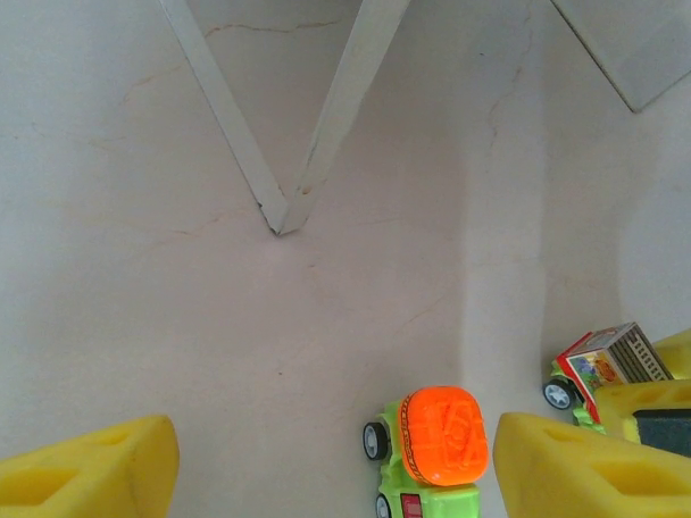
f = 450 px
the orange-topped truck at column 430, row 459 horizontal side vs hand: Right
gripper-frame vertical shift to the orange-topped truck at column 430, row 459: Down 3.6 cm
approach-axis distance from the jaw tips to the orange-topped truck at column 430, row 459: 2.6 cm
